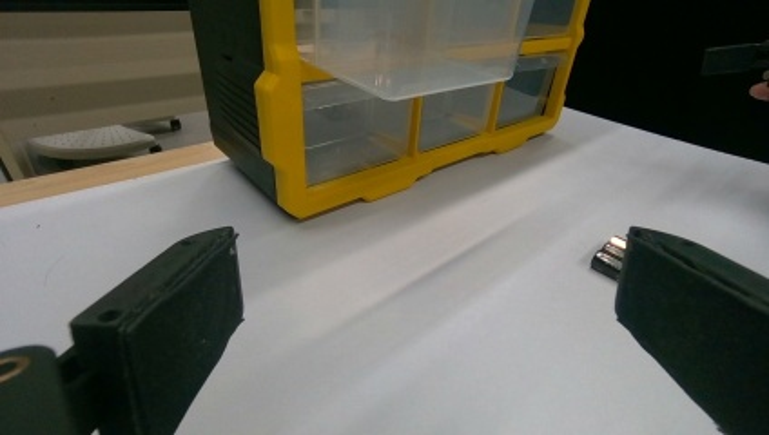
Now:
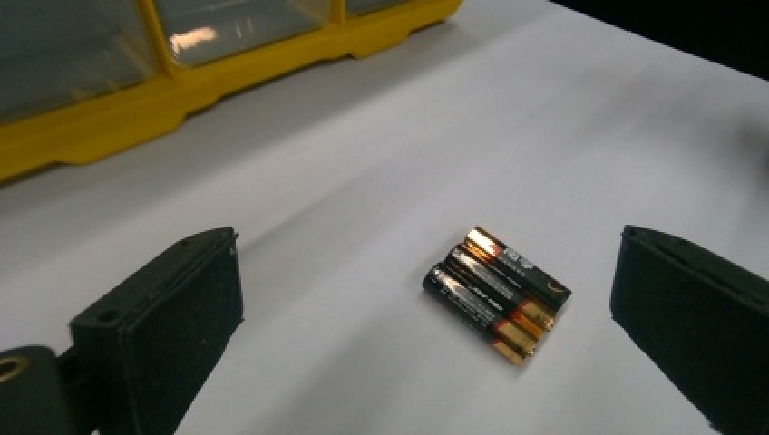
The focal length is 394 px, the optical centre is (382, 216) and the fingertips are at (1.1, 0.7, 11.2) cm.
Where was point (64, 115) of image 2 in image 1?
[365, 174]
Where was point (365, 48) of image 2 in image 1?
[504, 147]
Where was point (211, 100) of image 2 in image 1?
[428, 171]
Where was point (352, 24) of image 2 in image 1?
[497, 133]
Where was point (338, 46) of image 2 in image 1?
[489, 145]
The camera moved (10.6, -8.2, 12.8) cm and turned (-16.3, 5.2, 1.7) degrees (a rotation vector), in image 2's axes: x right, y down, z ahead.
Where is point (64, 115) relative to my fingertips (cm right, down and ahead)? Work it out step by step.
Same point in image 1: (365, 174)
Lens distortion: small
Without the rotation = (365, 174) rotated by (16.3, -5.2, -1.7) degrees = (323, 54)
Parallax in x = 323 - 64 = 259 px
Pixels from centre = 323 - 382 = -59 px
Depth = (focal length * move right - pixels from centre * move ahead) / parallax = (394 * 10.6 - (-59) * 12.8) / 259 = (4176.4 - (-755.2)) / 259 = 4931.6 / 259 = 19.0 cm
Right of the camera: about -15.5 cm
Down from the camera: about -5.0 cm
From the fingertips = (right, down, depth) - fingertips = (-15.5, -5.0, 19.0) - (1.1, 0.7, 11.2) = (-16.6, -5.7, 7.8) cm
Between the fingers? no
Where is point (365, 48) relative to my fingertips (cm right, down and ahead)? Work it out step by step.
Same point in image 1: (504, 147)
Lens distortion: small
Without the rotation = (504, 147) rotated by (16.3, -5.2, -1.7) degrees = (471, 22)
Parallax in x = 471 - 365 = 106 px
Pixels from centre = 471 - 382 = 89 px
Depth = (focal length * move right - pixels from centre * move ahead) / parallax = (394 * 10.6 - 89 * 12.8) / 106 = (4176.4 - 1139.2) / 106 = 3037.2 / 106 = 28.7 cm
Right of the camera: about -1.3 cm
Down from the camera: about -12.4 cm
From the fingertips = (right, down, depth) - fingertips = (-1.3, -12.4, 28.7) - (1.1, 0.7, 11.2) = (-2.4, -13.1, 17.5) cm
Between the fingers? no
